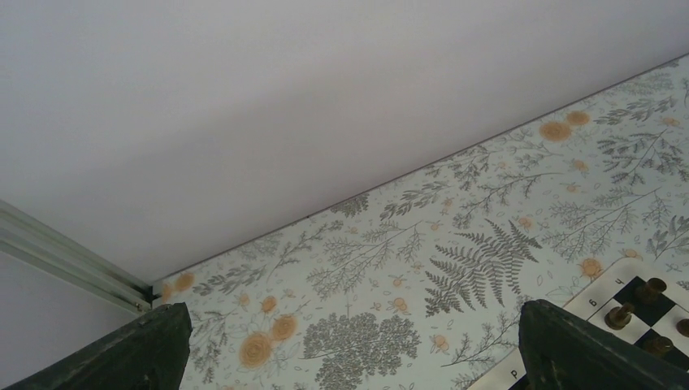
Question: How far to go forward till I'm level with the board at (656, 317)?
Answer: 0.185m.

Question: Need the left-right offset of the board at (656, 317) wrt the fingertips.
Answer: Right 0.294m.

